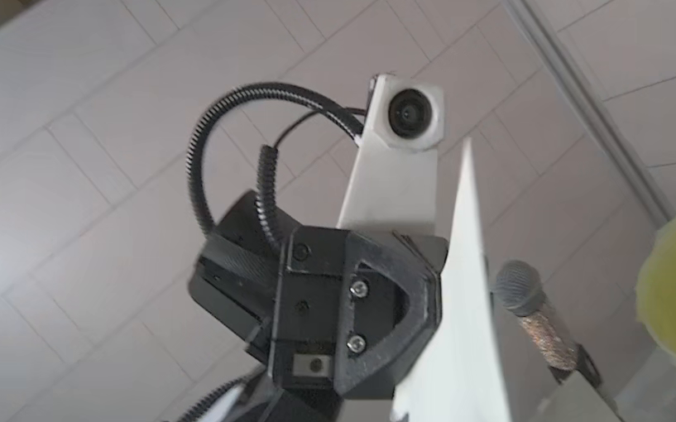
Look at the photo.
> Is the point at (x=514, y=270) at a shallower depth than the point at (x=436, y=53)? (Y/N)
Y.
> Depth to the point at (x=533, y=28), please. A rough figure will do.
Approx. 83cm.
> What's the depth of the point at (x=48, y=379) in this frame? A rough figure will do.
Approx. 80cm.
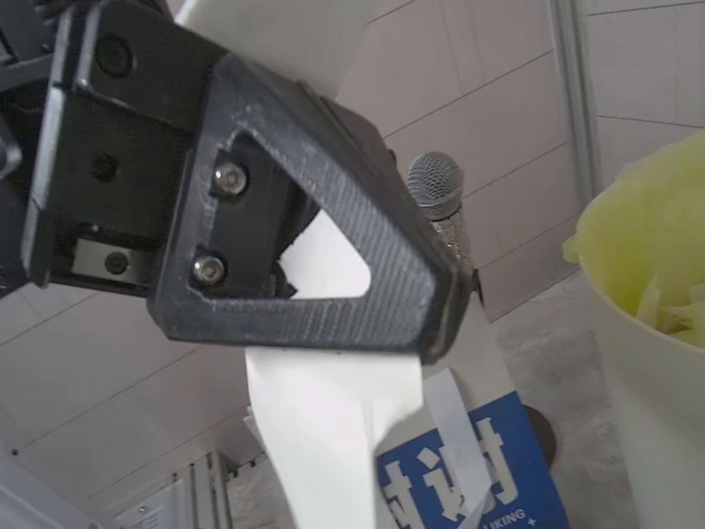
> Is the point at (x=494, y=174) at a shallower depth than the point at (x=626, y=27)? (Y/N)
N.
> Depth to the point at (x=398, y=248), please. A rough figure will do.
Approx. 9cm.
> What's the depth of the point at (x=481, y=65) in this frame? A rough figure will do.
Approx. 73cm.
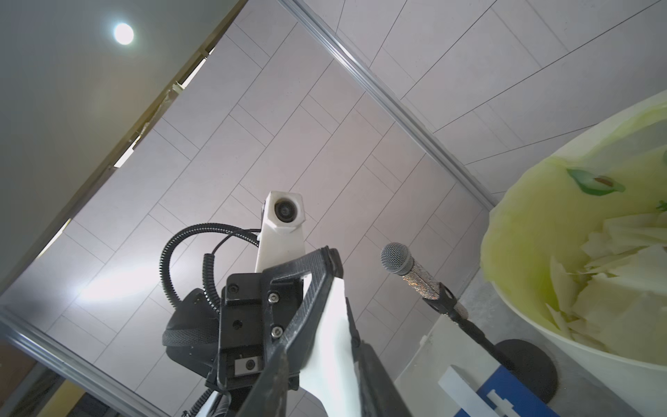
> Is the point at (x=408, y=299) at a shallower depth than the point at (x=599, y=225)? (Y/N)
N.
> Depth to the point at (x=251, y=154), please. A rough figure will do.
Approx. 65cm.
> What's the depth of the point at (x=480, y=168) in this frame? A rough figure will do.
Approx. 62cm.
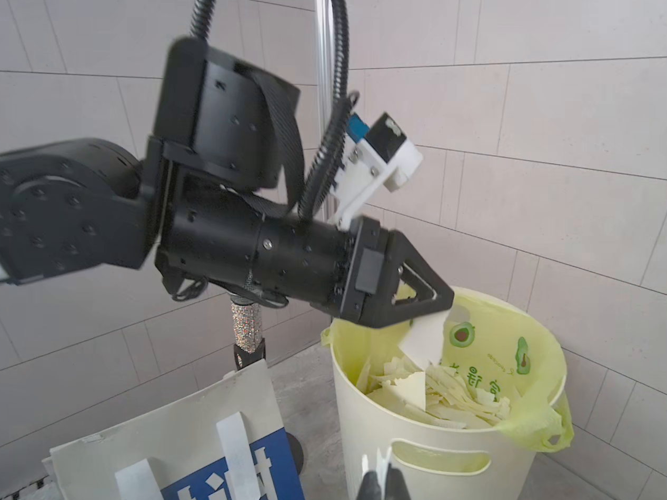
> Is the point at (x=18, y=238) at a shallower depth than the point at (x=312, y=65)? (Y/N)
Y.
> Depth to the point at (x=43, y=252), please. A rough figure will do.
Approx. 20cm.
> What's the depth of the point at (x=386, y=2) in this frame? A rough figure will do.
Approx. 65cm.
